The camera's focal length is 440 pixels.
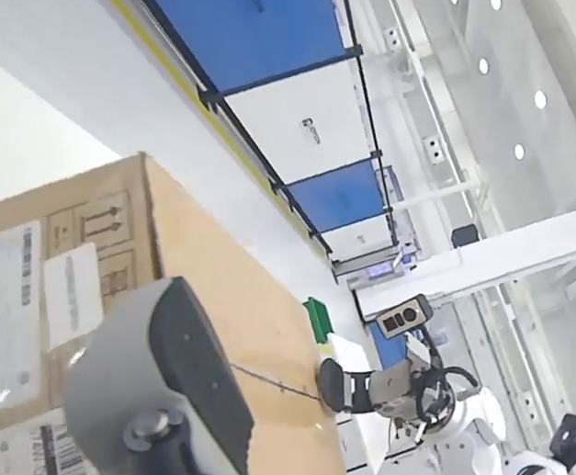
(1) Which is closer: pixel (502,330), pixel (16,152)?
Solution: pixel (16,152)
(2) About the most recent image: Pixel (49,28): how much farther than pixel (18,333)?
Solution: 166.0 cm
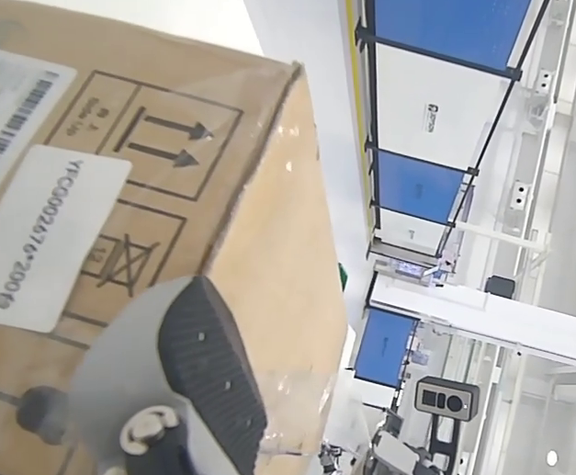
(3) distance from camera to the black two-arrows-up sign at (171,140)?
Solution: 13.2 cm
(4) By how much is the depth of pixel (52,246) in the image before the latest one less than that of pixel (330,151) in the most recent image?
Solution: 309.7 cm
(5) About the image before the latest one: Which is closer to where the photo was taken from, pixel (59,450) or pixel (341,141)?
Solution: pixel (59,450)
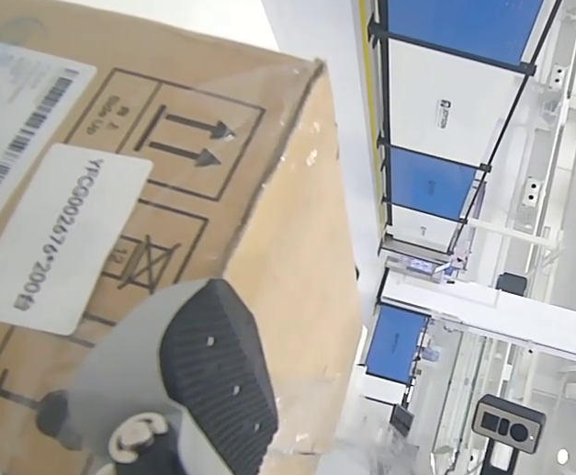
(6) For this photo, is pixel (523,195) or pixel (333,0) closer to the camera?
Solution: pixel (333,0)
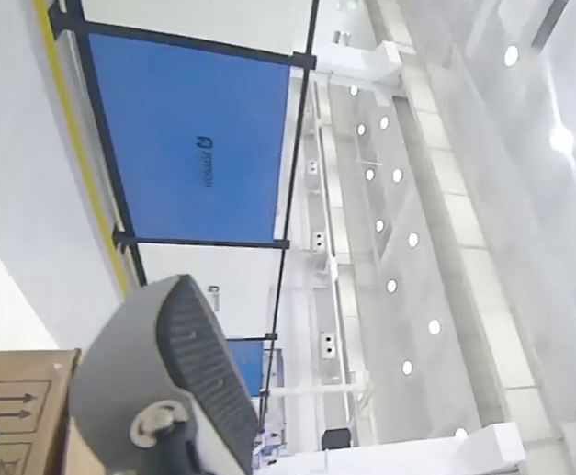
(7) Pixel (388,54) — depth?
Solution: 711.8 cm
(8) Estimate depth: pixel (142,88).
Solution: 262.2 cm
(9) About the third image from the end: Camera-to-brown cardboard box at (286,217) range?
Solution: 15.9 cm
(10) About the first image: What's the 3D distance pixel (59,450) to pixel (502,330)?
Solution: 704.8 cm
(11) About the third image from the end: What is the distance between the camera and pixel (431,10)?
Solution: 265.8 cm
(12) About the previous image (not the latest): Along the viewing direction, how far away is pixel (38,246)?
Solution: 12.1 cm
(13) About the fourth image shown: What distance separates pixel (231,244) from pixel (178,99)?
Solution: 113.1 cm
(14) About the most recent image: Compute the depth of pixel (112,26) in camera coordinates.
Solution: 240.7 cm
